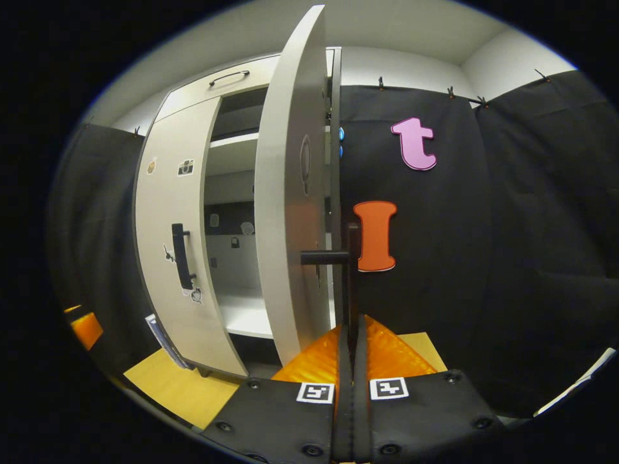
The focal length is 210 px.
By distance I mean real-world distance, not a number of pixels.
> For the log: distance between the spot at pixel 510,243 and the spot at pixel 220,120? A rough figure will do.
1140 millimetres.
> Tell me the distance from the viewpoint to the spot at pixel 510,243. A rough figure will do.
520 millimetres.
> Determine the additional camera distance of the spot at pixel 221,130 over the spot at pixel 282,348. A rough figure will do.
477 millimetres.
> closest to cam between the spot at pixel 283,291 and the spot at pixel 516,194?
The spot at pixel 283,291.
